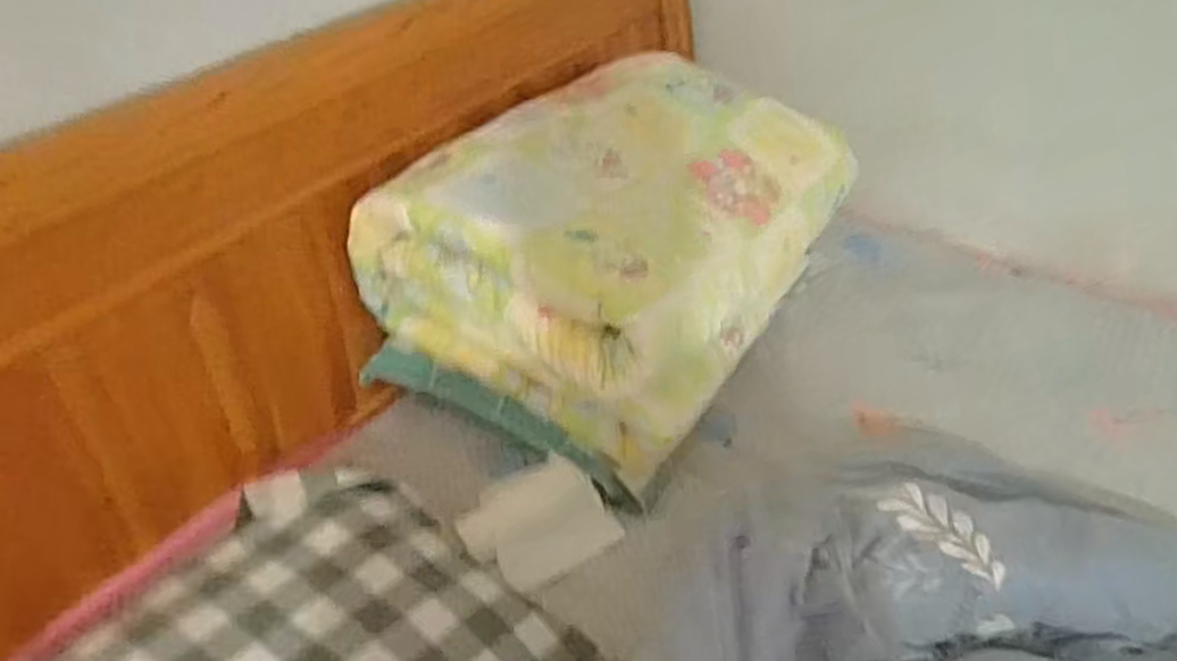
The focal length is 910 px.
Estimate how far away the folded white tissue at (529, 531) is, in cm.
110.5
